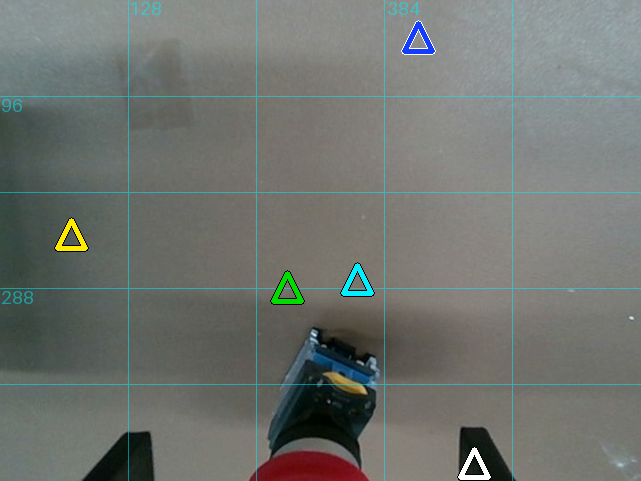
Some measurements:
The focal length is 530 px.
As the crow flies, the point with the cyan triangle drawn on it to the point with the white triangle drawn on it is 9.1 cm.
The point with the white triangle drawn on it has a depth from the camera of 12.9 cm.
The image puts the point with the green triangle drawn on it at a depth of 21.0 cm.
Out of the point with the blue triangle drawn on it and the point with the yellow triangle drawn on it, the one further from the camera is the point with the yellow triangle drawn on it.
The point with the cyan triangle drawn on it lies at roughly 20.7 cm from the camera.
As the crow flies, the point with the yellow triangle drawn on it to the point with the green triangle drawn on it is 8.6 cm.
